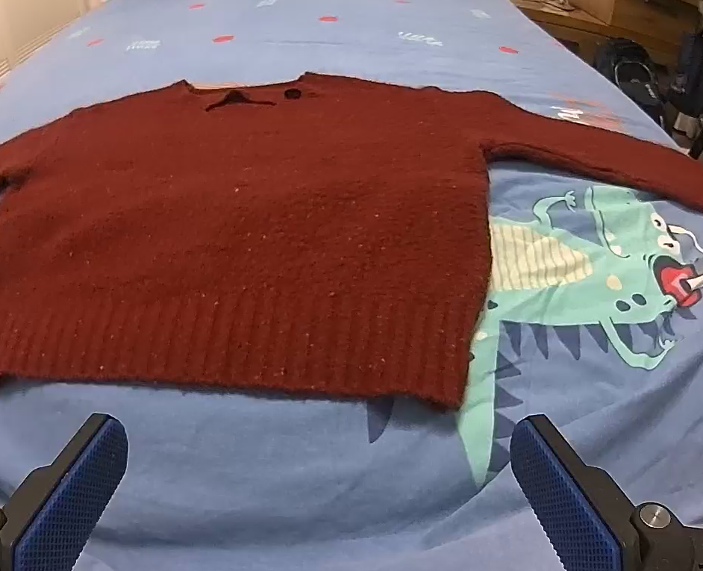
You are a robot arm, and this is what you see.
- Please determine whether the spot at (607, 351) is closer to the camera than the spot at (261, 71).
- yes
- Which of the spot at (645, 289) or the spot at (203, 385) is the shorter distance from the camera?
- the spot at (203, 385)
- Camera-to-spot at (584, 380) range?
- 29.4 centimeters
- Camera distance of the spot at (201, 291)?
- 32.3 centimeters
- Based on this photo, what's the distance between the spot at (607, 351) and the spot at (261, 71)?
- 59.8 centimeters
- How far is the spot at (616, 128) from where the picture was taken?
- 56.1 centimeters
